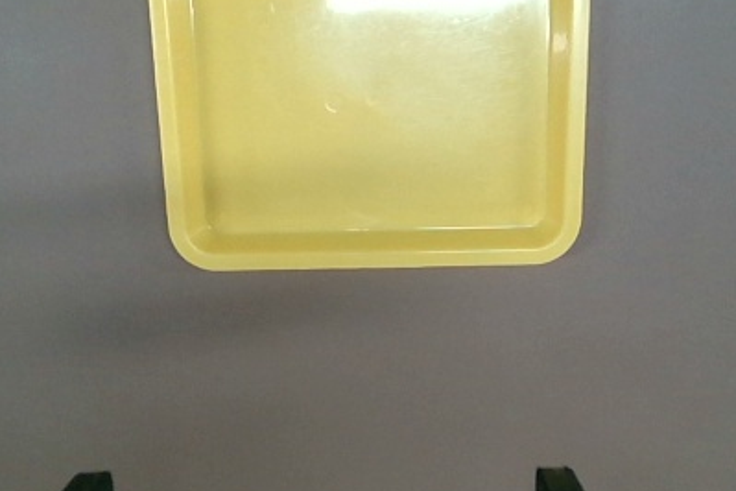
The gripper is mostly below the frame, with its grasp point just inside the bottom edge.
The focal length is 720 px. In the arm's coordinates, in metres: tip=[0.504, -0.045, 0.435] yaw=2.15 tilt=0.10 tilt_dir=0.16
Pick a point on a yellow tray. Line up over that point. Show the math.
Yellow tray: at (371, 85)
Where the gripper would land: (377, 183)
Gap right in the picture ≈ -0.004 m
Gap up in the picture ≈ 0.080 m
Picture right, in the arm's axes = (cos(yaw), sin(yaw)) = (cos(2.15), sin(2.15)) = (-0.547, 0.837)
Picture up, in the arm's axes = (-sin(yaw), cos(yaw)) = (-0.837, -0.547)
Move = gap right × picture right + gap up × picture up = -0.004 × (-0.547, 0.837) + 0.080 × (-0.837, -0.547) = (-0.065, -0.047) m
Goal = tip + move = (0.504, -0.045) + (-0.065, -0.047) = (0.439, -0.092) m
Length of the move = √((-0.065)² + (-0.047)²) = 0.080 m
Lined up to begin with (within 0.02 m)? 0.080 ≥ 0.02, so no
